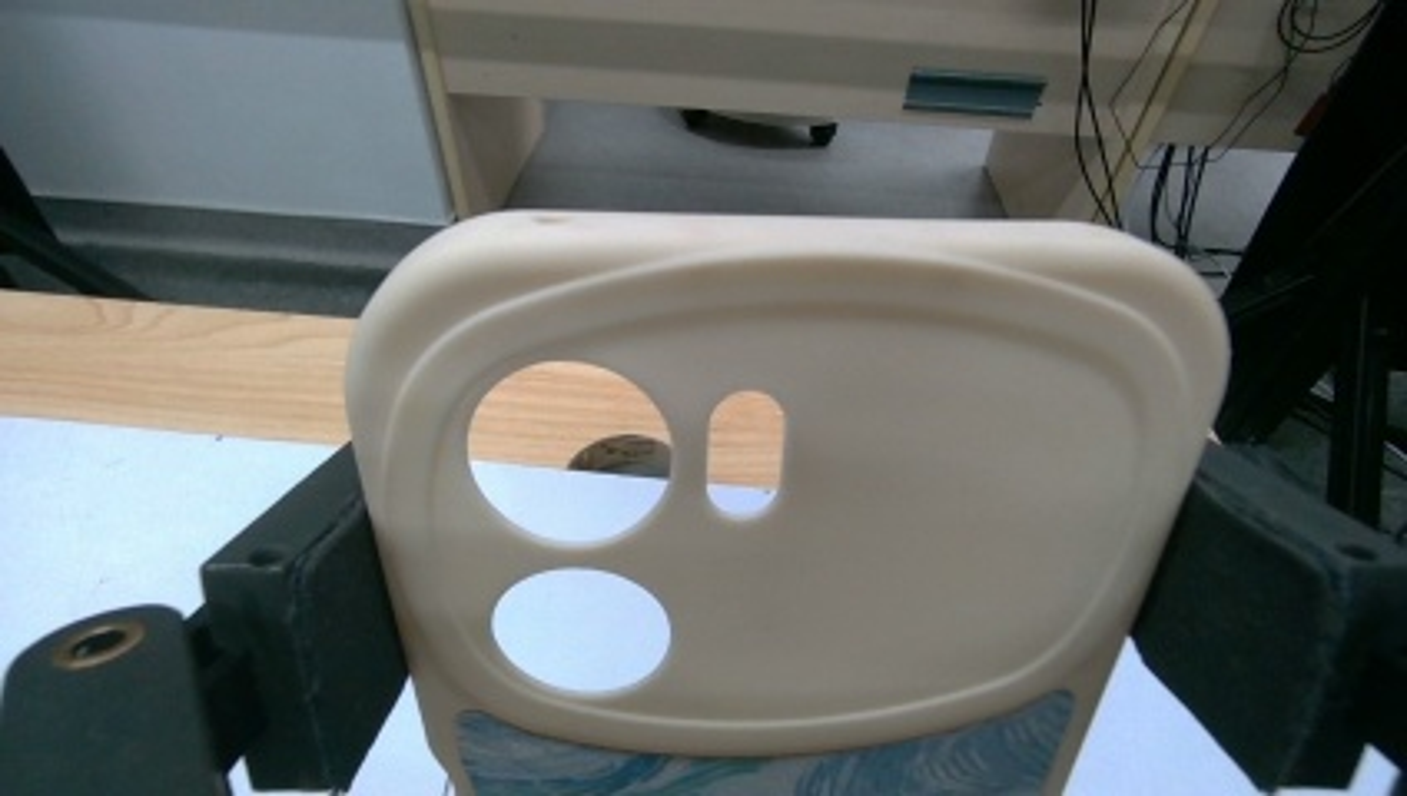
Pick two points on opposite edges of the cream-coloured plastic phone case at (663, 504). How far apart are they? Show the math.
True size ≈ 8.0 cm
Edges: (370, 504), (1176, 504)
Size in pixels = 1176 − 370 = 806 px
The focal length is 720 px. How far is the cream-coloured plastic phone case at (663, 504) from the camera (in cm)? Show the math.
Depth = focal length × true size / size in pixels = 720 × 8.0 / 806 = 7.1 cm
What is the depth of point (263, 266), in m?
1.422
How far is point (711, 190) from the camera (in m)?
1.663
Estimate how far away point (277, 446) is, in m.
0.261
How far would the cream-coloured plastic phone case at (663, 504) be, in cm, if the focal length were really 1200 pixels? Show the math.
Depth = focal length × true size / size in pixels = 1200 × 8.0 / 806 = 11.9 cm
